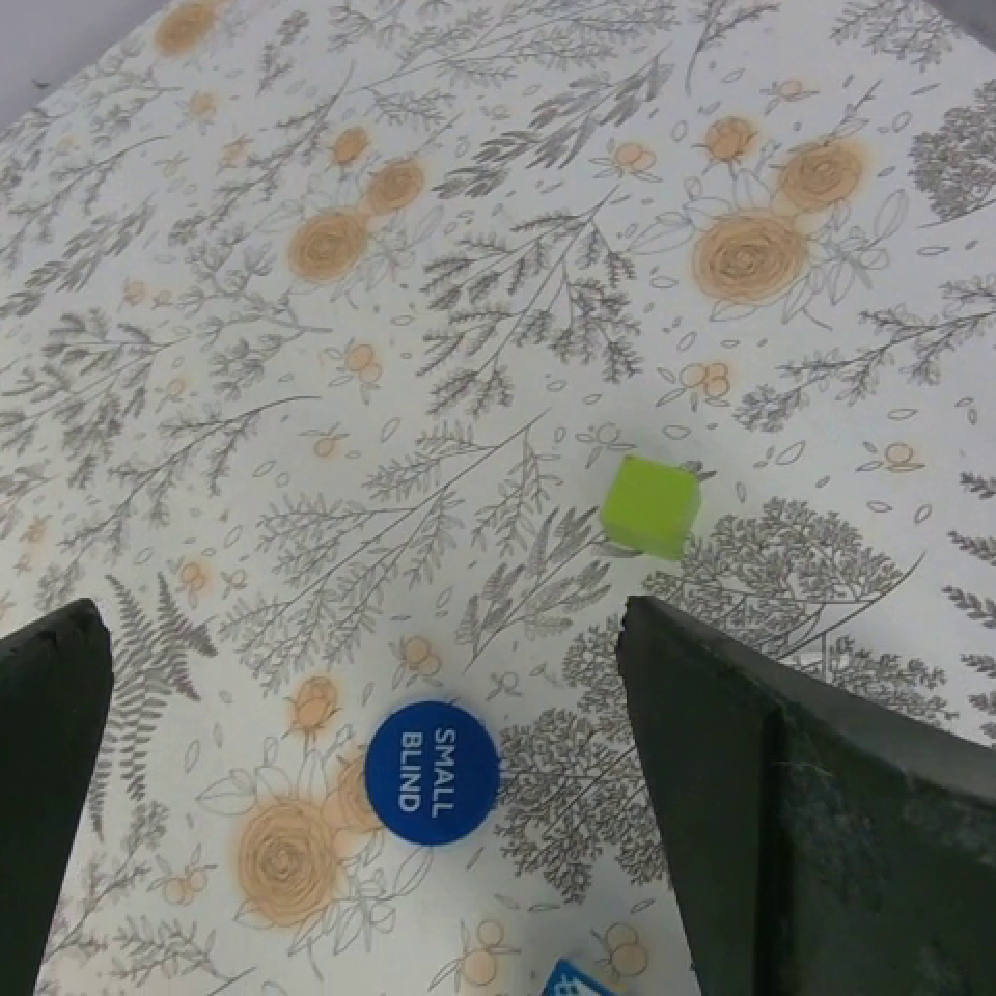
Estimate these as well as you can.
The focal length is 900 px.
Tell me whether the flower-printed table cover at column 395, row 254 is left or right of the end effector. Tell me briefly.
I'm going with right.
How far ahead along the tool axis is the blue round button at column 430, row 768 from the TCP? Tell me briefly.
4.8 cm forward.
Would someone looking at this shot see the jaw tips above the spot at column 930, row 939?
Yes.
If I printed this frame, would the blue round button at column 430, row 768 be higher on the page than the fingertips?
No.
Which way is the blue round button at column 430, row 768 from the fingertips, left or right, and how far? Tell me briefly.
About 2.2 cm to the right.
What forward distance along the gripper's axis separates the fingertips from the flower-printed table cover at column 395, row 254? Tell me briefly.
Roughly 26.0 cm.
